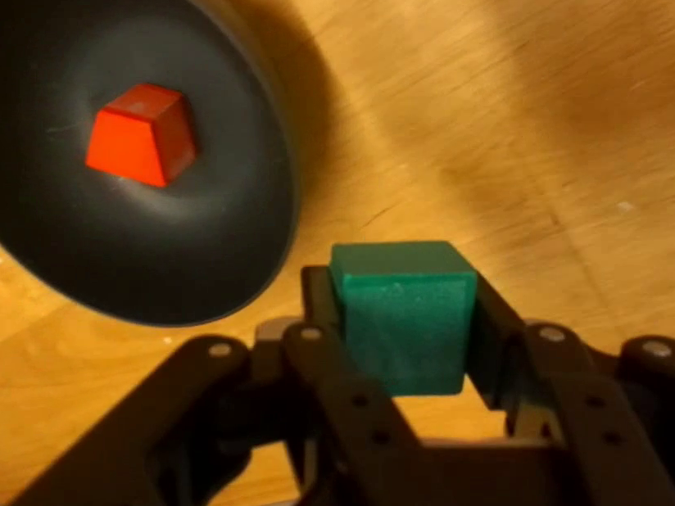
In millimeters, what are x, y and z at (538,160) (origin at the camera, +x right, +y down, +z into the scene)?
(87, -40, 272)

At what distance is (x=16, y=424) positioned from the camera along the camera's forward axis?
488 millimetres

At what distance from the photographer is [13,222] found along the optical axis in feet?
0.98

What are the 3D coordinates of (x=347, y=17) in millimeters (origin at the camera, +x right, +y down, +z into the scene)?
(4, -99, 256)

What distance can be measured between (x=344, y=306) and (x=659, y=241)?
196 mm

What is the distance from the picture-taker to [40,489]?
79 millimetres

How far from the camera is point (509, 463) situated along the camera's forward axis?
0.09 meters

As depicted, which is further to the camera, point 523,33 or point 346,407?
point 523,33

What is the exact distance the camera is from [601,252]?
11.33 inches

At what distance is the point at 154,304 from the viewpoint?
30.4cm

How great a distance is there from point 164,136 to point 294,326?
6.32 inches

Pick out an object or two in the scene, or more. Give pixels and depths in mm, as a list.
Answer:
- bowl [9, 71]: 267 mm
- green block [405, 335]: 148 mm
- red block [136, 137]: 250 mm

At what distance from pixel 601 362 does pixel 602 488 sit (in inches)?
2.22

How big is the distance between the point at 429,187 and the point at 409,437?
212mm

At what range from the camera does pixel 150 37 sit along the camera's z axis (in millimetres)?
271

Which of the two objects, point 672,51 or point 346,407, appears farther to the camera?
point 672,51

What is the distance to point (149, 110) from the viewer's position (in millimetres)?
253

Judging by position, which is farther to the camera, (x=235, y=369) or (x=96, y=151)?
(x=96, y=151)
